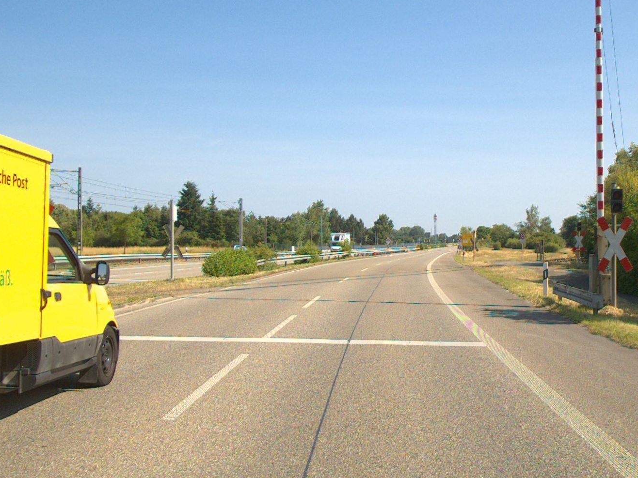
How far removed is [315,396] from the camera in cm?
800

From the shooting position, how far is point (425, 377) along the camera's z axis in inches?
359

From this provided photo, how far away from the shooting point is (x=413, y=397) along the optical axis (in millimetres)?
7903

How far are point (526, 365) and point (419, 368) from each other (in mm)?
1436

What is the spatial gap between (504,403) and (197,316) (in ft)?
32.6

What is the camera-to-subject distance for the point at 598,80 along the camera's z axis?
62.3 ft

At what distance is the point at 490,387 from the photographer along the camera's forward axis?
8.49m

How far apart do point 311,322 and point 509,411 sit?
8222 mm

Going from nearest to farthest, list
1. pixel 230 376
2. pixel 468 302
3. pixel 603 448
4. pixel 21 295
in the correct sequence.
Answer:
pixel 603 448
pixel 21 295
pixel 230 376
pixel 468 302

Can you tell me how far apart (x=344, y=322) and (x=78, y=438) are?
30.7 ft

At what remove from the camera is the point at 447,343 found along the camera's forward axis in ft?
39.9

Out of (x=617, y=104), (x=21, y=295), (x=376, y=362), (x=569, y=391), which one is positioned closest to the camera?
(x=21, y=295)

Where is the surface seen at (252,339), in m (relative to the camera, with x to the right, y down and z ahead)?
(-1.05, 1.53, 12.57)

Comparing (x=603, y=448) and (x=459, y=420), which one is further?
(x=459, y=420)

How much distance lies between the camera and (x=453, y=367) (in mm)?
9876

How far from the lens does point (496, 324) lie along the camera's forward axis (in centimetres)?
1503

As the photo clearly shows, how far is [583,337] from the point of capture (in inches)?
512

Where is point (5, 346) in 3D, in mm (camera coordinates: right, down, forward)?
(-2361, 778, 6122)

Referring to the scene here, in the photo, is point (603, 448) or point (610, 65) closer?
point (603, 448)

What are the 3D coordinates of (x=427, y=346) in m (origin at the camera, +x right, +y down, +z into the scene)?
(1.65, 1.56, 11.72)

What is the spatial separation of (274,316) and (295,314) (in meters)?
0.76

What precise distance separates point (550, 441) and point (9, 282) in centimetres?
486

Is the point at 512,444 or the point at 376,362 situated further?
the point at 376,362
